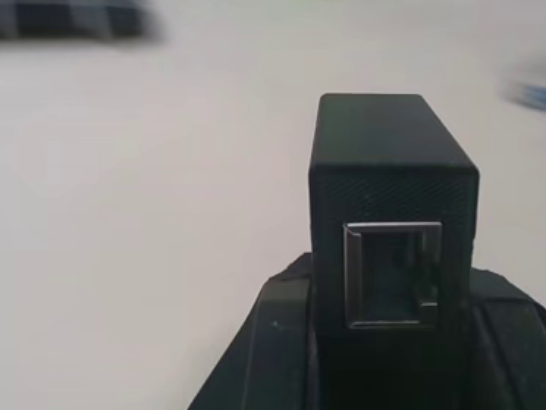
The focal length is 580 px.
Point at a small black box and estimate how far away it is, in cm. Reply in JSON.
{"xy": [392, 181], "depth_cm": 6.9}
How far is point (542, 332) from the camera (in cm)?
7.1
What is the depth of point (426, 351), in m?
0.073
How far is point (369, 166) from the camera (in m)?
0.069
